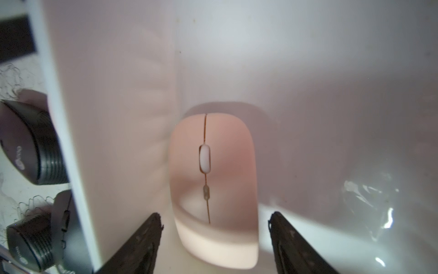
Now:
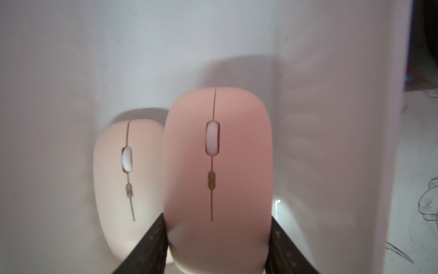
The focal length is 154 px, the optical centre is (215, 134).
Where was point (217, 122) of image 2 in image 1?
moved
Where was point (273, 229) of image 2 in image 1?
on the gripper
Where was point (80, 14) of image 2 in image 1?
out of view
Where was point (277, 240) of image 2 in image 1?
on the gripper
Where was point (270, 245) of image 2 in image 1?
on the gripper
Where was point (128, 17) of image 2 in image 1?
out of view
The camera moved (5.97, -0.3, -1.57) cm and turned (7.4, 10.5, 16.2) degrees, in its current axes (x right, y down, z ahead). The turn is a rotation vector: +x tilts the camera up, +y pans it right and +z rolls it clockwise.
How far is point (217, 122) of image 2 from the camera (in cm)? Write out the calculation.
In image 1: it moved, so can't triangulate
Depth by eye ≈ 7.3 cm
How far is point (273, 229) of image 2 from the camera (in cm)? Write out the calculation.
In image 1: it moves with the camera, so can't triangulate
Depth by eye ≈ 6.8 cm
